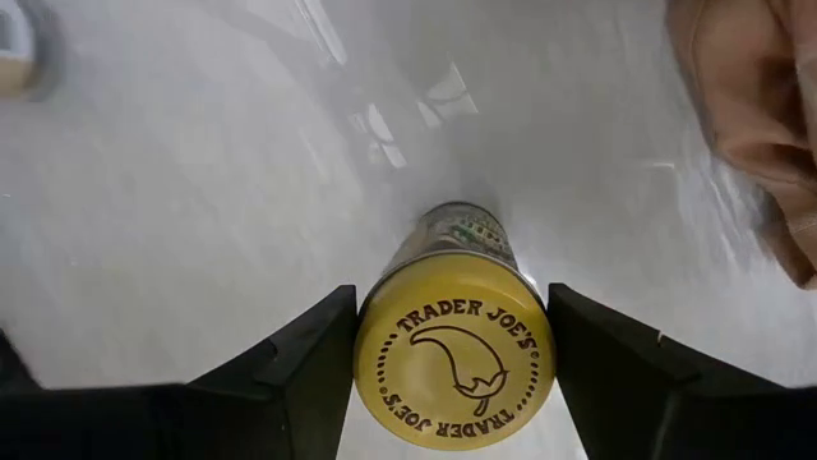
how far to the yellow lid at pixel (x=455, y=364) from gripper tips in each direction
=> 2 millimeters to the left, then 7 millimeters down, then 17 millimeters back
